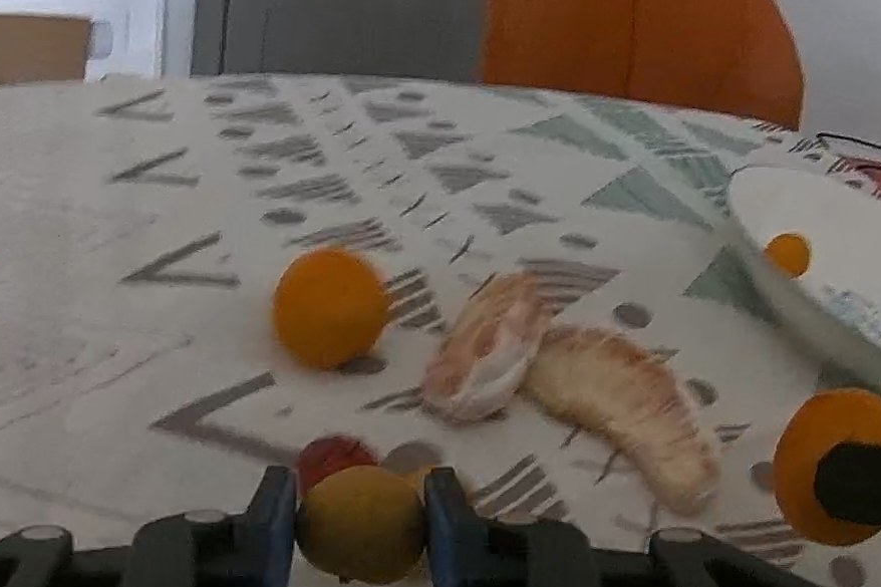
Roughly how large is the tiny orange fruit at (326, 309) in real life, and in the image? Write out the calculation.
Actual size ≈ 3.9 cm
Edges: (287, 349), (370, 266)
Size in pixels = sqrt((370 - 287)^2 + (349 - 266)^2) = 117 px
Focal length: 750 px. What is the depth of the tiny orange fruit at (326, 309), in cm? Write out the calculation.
Depth = focal length * actual size / size in pixels = 750 * 3.9 / 117 = 25.0 cm
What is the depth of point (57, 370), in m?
0.227
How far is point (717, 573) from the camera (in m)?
0.086
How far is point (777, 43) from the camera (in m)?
0.803
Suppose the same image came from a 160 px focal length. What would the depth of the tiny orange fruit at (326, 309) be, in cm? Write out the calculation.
Depth = focal length * actual size / size in pixels = 160 * 3.9 / 117 = 5.3 cm
